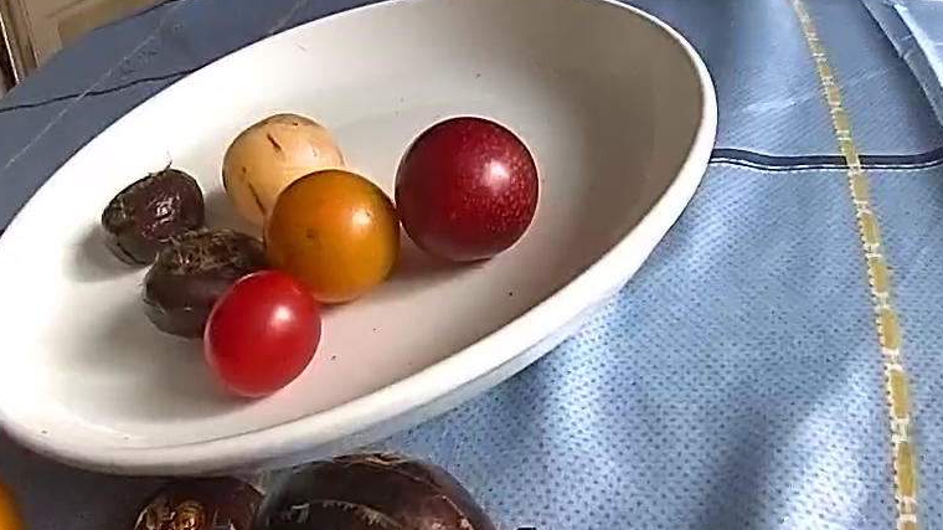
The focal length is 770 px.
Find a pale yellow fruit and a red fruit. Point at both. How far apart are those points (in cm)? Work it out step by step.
Pale yellow fruit: pixel (286, 147), depth: about 24.0 cm
Red fruit: pixel (465, 191), depth: about 19.0 cm
Offset across the image: about 5.8 cm
Depth offset = 24.0 - 19.0 = 5.0 cm
Distance = sqrt(offset across the image^2 + depth offset^2) = sqrt(5.8^2 + 5.0^2) = 7.7 cm
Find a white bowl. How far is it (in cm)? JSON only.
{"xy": [589, 80], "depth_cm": 25.6}
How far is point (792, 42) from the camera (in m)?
0.263
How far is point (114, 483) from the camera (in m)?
0.211
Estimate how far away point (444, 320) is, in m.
0.200
